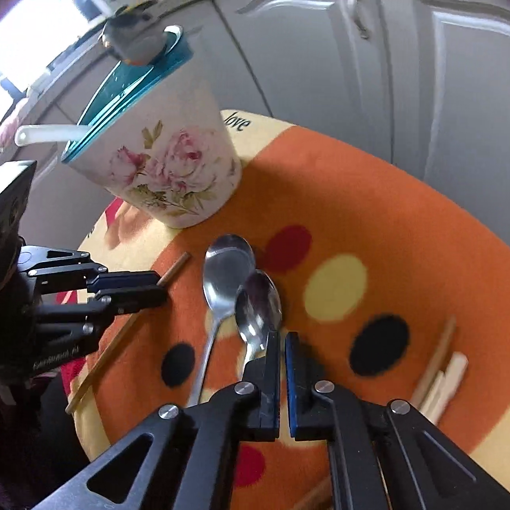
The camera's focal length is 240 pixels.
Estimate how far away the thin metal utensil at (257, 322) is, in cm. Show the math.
Real span ≈ 2.4 cm
Edge pixels: (237, 324), (281, 321)
Span in the image = √((281 − 237)² + (324 − 321)²) = 44 px
Distance = focal length × real span ÷ span in the image = 240 × 2.4 ÷ 44 = 13.1 cm
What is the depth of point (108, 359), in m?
0.171
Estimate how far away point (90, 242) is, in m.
0.261
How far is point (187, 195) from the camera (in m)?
0.154
